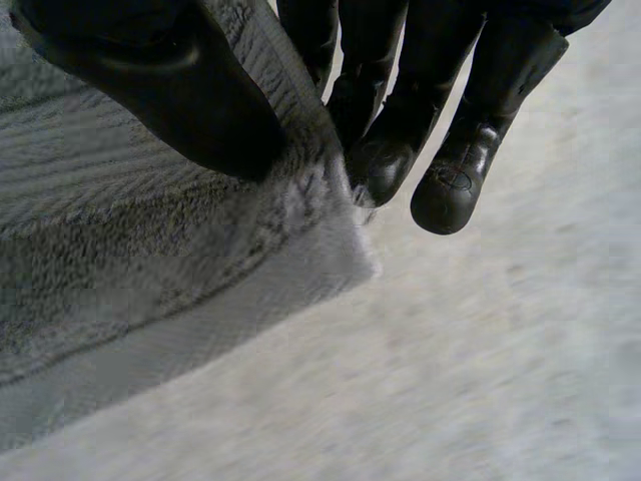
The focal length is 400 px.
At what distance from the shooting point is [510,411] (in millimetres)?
577

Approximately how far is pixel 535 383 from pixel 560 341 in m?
0.077

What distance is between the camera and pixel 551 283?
0.608 meters

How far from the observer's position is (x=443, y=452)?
0.549m

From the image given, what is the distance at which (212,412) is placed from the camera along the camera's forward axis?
0.482 m

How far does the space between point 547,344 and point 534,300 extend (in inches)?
2.78

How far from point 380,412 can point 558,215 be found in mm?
410

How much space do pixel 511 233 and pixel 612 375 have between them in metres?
0.281

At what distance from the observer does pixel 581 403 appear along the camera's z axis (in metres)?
0.604

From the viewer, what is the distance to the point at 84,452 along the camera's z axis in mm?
444

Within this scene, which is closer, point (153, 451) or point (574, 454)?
point (153, 451)

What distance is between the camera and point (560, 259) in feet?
2.015

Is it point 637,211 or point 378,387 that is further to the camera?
point 637,211

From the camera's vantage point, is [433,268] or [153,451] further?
[433,268]

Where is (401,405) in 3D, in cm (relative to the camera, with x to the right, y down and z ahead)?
(11.6, 23.2, 54.2)

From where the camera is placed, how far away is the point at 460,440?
55.6cm

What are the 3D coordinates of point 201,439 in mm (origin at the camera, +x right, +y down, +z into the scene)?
(-140, 245, 475)

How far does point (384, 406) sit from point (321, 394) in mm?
92

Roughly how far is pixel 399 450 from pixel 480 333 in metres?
0.201

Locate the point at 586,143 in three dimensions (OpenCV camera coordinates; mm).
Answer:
(437, -152, 634)

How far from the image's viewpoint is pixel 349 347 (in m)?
0.532
